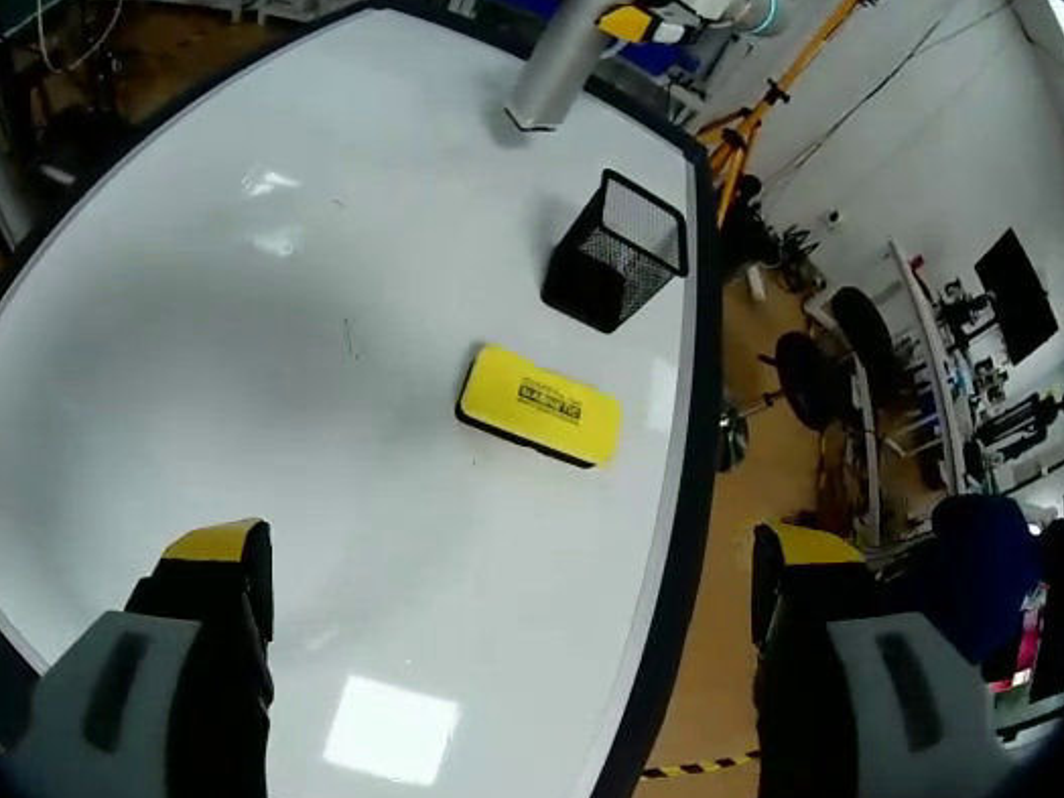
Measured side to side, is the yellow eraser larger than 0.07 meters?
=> no
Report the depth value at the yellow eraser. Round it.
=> about 0.27 meters
